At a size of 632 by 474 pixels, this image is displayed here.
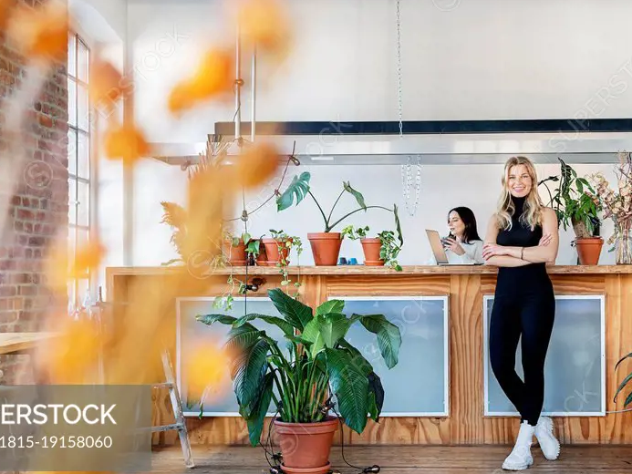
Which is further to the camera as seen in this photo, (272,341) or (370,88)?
(370,88)

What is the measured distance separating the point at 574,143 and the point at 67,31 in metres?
3.26

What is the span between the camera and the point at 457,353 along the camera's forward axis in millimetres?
4437

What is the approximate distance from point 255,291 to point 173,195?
2677mm

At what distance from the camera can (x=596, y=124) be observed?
21.9 feet

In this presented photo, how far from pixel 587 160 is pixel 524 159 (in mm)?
1544

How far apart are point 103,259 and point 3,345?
369 centimetres

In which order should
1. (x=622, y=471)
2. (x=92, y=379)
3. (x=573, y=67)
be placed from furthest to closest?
1. (x=573, y=67)
2. (x=92, y=379)
3. (x=622, y=471)

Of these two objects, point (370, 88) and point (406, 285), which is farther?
point (370, 88)

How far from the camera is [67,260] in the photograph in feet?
18.1

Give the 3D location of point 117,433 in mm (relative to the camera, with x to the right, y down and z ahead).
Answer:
(-604, 597, 2704)

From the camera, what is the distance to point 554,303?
13.5ft

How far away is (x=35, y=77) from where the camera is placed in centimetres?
489

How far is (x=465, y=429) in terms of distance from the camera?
4416 millimetres

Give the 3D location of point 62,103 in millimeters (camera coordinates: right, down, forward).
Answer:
(-1498, -791, 5229)

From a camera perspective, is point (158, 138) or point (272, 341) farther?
point (158, 138)

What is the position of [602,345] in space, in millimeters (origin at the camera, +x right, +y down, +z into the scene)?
(1439, 543, 4360)

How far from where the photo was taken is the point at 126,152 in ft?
22.0

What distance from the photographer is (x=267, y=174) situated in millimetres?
3477

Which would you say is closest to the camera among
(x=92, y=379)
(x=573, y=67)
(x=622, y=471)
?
(x=622, y=471)

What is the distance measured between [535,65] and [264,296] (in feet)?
11.4

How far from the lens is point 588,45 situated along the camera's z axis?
675cm

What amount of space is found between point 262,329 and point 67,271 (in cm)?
180
